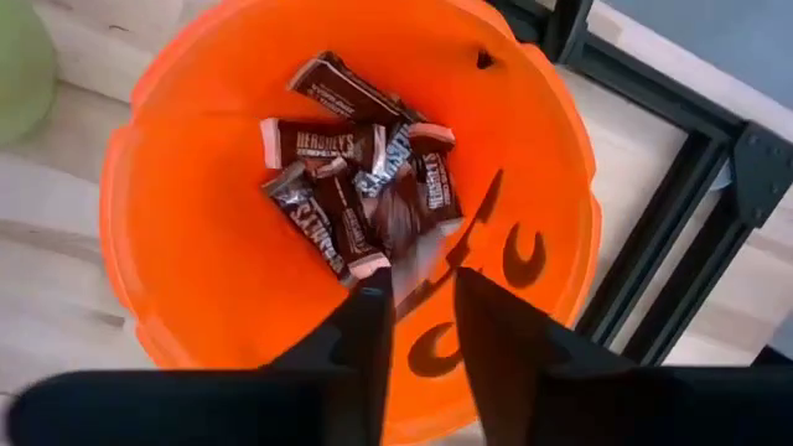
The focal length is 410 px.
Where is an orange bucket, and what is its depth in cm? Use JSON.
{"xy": [227, 286], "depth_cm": 19.5}
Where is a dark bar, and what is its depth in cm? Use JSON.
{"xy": [722, 236], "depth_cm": 30.4}
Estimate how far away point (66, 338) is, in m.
0.28
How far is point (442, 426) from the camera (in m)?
0.17
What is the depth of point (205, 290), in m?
0.18
